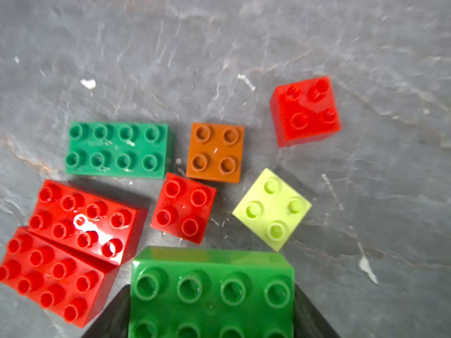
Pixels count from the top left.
Input: If the small red brick at (184, 208) and the long green brick at (211, 309) were lined up directly in front of the lens without changing how far each is from it, which would be at least partly hidden, the long green brick at (211, 309) or the small red brick at (184, 208)?
Output: The small red brick
Input: In image coordinates where y increases downward, which object has the smaller y value: the small red brick at (184, 208) or the long green brick at (211, 309)?
Output: The small red brick
